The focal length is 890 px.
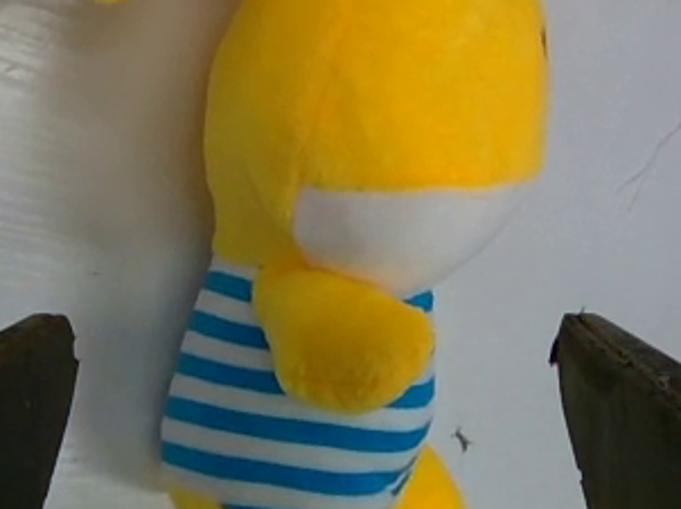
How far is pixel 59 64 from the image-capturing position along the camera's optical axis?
0.754 feet

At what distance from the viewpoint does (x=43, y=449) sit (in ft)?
0.455

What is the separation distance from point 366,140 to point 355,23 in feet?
0.086

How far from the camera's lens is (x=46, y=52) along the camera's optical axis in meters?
0.227

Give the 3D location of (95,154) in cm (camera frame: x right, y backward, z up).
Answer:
(-6.7, -24.0, 2.7)

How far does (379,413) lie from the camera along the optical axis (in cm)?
22.1

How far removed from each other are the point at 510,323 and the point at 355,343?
0.588ft

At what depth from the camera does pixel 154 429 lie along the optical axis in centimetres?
26.5

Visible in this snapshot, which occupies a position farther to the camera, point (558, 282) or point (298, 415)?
point (558, 282)

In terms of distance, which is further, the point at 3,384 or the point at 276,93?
the point at 276,93

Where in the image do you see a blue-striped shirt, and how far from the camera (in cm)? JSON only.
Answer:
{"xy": [298, 453], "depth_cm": 21.7}

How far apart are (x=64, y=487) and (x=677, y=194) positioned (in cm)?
32.4

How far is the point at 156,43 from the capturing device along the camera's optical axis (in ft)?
0.809

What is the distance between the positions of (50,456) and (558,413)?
29.6 cm

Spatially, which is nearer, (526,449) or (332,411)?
(332,411)

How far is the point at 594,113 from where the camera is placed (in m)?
0.384

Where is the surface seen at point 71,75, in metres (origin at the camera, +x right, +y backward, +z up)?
(-0.071, -0.232, 0.047)

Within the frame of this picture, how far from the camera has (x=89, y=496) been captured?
10.03 inches
